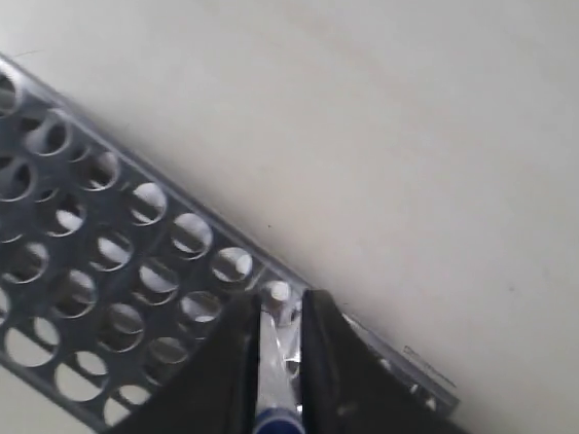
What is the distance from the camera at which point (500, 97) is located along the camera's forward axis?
34.1 cm

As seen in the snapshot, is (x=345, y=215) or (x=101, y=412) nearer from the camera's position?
(x=101, y=412)

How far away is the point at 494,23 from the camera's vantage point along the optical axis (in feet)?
1.117

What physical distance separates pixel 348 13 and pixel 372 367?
292mm

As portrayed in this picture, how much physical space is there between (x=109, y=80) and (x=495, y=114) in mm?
252

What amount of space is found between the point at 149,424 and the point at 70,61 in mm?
297

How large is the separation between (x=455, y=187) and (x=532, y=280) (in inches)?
3.14

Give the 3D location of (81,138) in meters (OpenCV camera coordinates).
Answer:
(-0.093, -0.035, 0.227)

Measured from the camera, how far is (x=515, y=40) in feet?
1.122

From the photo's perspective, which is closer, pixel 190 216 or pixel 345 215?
pixel 190 216

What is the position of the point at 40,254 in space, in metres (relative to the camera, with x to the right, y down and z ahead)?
(-0.111, 0.017, 0.228)

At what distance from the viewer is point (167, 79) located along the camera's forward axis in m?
0.318

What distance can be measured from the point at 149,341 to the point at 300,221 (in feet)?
0.426

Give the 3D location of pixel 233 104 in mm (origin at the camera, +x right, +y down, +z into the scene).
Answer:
(-36, -72, 322)

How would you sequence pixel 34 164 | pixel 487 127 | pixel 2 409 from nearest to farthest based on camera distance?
pixel 34 164, pixel 2 409, pixel 487 127

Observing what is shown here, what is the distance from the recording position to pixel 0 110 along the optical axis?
0.727 feet

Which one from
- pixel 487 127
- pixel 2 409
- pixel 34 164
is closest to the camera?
pixel 34 164

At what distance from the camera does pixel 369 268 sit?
0.332m

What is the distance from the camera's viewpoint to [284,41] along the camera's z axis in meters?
0.326

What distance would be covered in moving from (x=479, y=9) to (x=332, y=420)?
0.336m

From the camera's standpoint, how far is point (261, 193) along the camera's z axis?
324 millimetres

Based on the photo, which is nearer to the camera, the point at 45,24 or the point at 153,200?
the point at 153,200

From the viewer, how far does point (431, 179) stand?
0.336 m
